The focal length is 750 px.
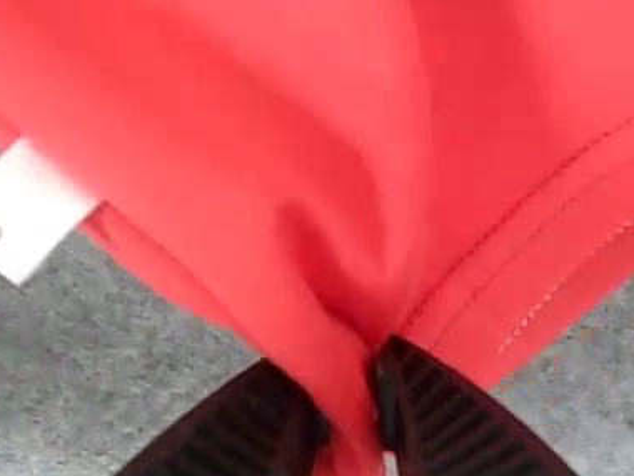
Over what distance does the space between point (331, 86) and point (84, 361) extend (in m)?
0.112

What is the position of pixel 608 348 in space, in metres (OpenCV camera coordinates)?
(0.075, 0.028, 0.187)

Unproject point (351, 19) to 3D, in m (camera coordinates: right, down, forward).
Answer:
(0.007, -0.043, 0.149)

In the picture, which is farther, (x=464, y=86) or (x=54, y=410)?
(x=54, y=410)

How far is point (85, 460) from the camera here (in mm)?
232

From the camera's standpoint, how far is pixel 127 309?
204 millimetres

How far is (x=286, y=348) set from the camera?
0.124m

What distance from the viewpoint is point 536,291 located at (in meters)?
0.150

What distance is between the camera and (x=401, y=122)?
152 millimetres

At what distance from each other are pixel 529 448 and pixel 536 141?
73mm

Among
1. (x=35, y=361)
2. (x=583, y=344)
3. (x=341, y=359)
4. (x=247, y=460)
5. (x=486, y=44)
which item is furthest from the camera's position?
(x=35, y=361)

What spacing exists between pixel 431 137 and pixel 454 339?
0.042 meters

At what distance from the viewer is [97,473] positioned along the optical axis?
0.234 metres

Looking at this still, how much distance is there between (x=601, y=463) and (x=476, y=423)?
123 mm

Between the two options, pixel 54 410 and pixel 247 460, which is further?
pixel 54 410

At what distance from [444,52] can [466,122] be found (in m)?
0.015

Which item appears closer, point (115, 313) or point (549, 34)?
point (549, 34)

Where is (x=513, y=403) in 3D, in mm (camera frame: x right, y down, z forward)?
(53, 45, 199)

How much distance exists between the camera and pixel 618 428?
0.649 feet

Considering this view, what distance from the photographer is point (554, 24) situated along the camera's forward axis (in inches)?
5.64

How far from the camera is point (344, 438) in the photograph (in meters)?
0.124

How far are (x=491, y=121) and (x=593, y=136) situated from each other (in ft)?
0.068

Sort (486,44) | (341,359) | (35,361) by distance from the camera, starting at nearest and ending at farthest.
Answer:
(341,359), (486,44), (35,361)
